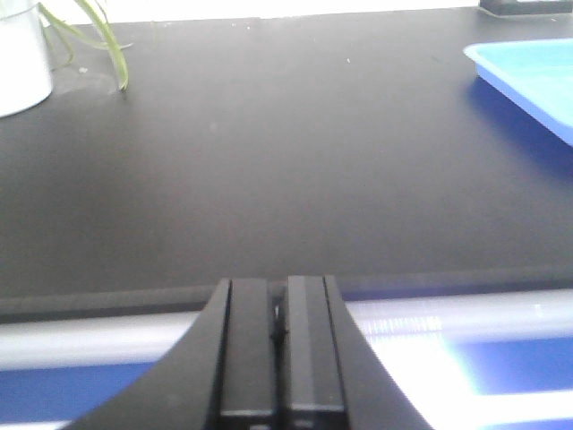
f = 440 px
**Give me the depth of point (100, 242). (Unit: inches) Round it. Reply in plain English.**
13 in or so.

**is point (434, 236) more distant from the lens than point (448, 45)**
no

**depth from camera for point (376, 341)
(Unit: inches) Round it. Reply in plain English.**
Somewhere near 10 in.

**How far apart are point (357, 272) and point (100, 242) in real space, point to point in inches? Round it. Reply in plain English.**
8 in

